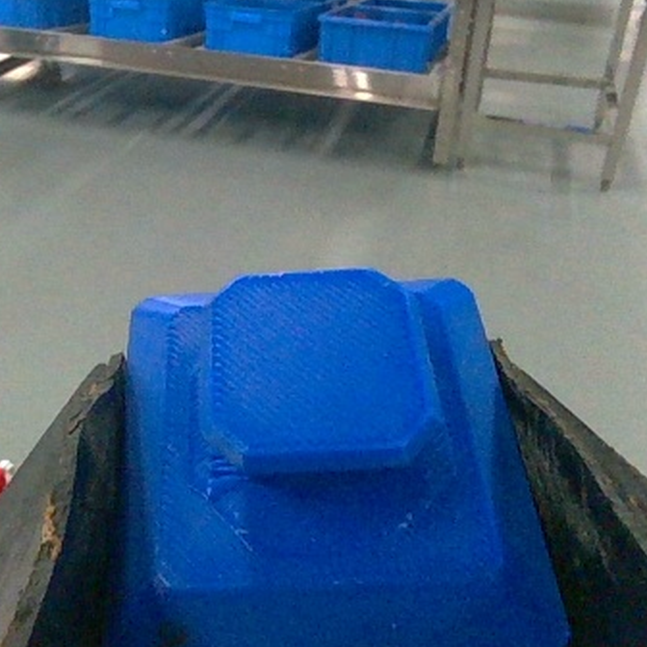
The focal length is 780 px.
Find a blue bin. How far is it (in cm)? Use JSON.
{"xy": [326, 497], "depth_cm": 7.2}
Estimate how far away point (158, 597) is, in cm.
7.1
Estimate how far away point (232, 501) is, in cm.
7.3
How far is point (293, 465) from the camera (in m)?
0.070
